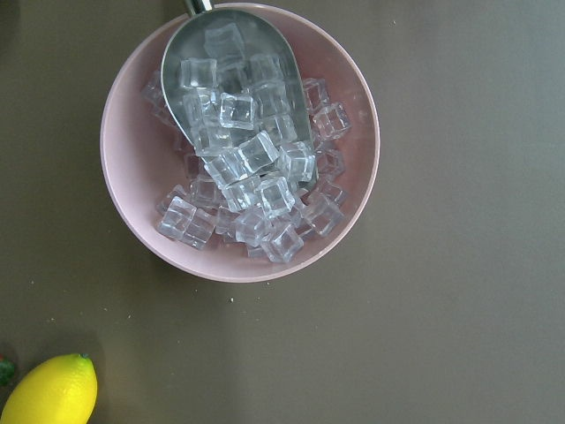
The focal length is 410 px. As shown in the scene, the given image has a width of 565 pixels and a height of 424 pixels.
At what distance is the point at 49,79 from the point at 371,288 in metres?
0.365

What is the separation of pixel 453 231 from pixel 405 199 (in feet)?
0.180

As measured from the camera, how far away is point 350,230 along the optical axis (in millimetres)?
387

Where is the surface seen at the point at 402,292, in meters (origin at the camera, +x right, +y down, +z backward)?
(0.113, 0.078, -0.388)

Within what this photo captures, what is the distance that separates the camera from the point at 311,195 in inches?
12.55

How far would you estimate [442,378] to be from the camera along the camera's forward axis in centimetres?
38.8

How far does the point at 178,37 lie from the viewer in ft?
0.925

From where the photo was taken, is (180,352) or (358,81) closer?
(358,81)

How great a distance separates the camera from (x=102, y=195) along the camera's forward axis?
15.26 inches

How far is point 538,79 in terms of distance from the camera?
1.271ft

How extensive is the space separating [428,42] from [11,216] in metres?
0.430

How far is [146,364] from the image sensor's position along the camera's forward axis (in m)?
0.387

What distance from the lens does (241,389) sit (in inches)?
15.26

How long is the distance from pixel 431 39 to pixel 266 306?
29.8cm

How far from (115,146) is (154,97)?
0.052 meters

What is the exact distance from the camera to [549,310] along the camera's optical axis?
0.388 meters

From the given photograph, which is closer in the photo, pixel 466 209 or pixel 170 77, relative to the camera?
pixel 170 77

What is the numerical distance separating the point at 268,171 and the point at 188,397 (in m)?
0.237

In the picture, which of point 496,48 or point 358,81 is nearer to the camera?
point 358,81

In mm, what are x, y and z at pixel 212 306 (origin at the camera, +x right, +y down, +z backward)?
(-68, 91, -388)

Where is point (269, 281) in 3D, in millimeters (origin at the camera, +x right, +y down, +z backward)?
(-13, 67, -388)
